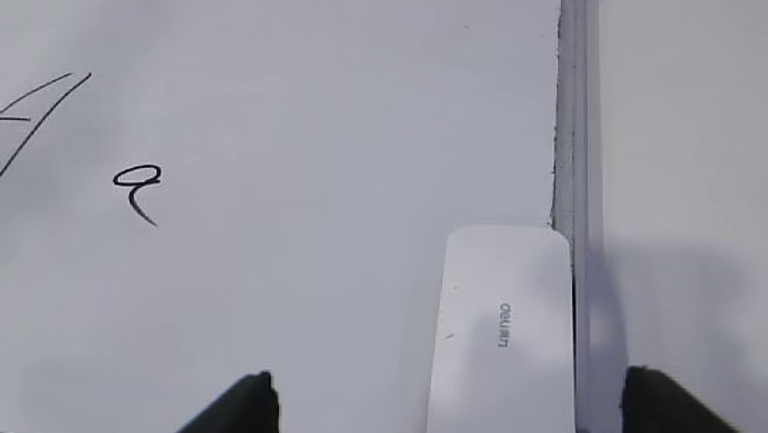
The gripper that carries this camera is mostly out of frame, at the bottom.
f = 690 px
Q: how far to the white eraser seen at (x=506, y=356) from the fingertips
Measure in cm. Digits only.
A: 18.4
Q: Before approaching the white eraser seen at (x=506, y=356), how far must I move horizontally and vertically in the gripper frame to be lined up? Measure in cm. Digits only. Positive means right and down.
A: 2.9, 8.7
